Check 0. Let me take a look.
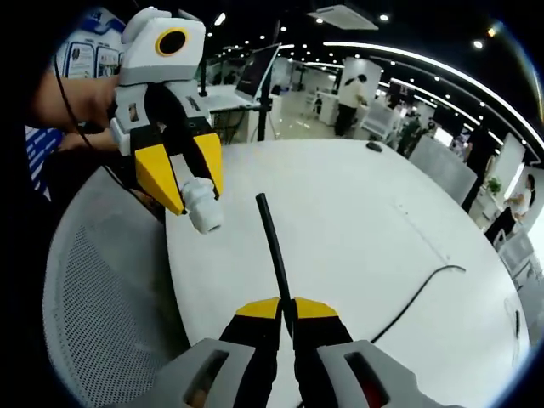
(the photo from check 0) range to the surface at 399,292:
26.2 centimetres.
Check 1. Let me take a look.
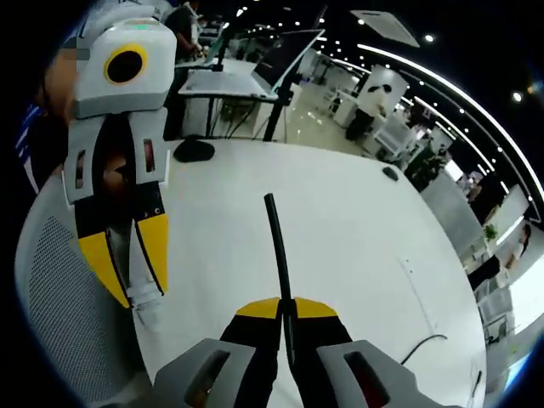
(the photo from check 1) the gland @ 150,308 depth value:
17.1 centimetres.
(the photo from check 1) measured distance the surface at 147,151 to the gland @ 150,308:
20.8 centimetres.
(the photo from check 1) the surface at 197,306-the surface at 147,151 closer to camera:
The surface at 147,151.
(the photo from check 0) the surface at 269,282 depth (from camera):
26.1 centimetres.
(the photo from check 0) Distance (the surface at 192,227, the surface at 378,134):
308.7 centimetres.
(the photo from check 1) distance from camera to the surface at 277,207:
36.9 centimetres.
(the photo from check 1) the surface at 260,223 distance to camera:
32.9 centimetres.
